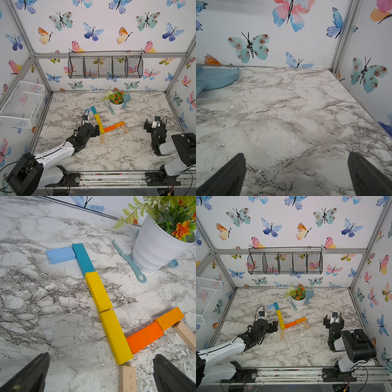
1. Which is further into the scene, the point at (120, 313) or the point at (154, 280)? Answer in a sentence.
The point at (154, 280) is the farther one.
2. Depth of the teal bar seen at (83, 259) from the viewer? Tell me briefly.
Depth: 0.269 metres.
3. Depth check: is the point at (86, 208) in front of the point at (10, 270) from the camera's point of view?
no
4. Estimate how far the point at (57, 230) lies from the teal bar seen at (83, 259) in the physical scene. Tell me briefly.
Estimated: 0.127 metres.
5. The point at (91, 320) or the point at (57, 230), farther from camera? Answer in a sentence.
I'd go with the point at (57, 230).
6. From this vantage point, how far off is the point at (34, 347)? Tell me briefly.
Approximately 0.177 metres.
